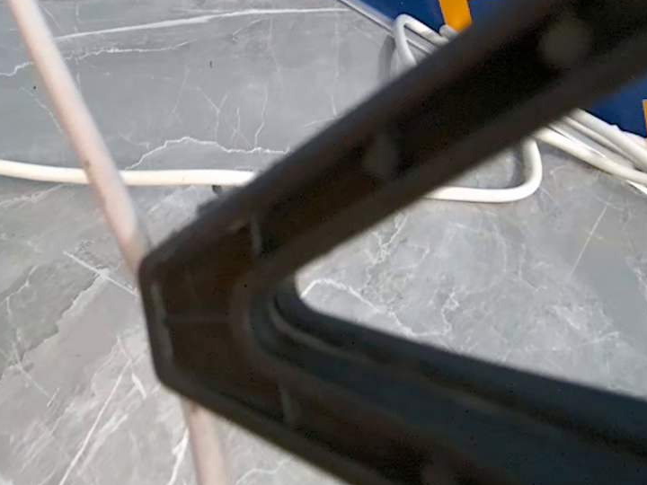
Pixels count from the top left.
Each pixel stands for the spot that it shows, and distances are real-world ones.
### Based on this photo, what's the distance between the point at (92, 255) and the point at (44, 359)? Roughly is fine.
5 cm

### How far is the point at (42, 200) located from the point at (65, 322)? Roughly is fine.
6 cm

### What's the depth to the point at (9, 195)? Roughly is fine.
28 cm

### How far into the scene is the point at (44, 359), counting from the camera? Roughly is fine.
25 cm

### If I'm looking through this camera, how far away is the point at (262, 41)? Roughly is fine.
40 cm

